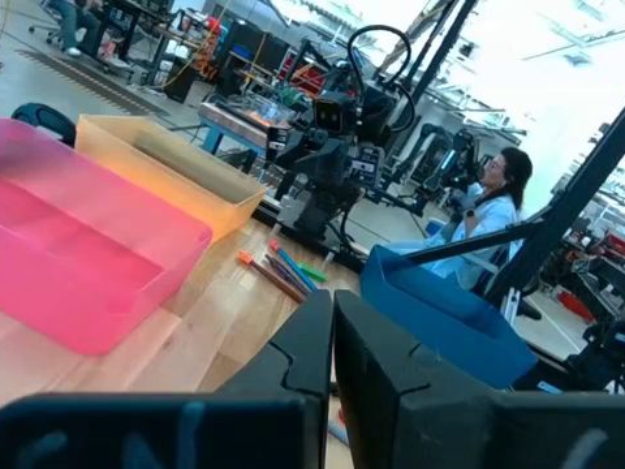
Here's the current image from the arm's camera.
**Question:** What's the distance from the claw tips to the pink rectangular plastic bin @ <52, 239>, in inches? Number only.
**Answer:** 15.3

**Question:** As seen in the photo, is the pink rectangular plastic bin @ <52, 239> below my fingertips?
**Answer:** no

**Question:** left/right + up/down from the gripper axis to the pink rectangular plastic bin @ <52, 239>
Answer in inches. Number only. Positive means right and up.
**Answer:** (-9.9, -3.3)

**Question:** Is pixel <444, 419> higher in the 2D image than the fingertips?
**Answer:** no

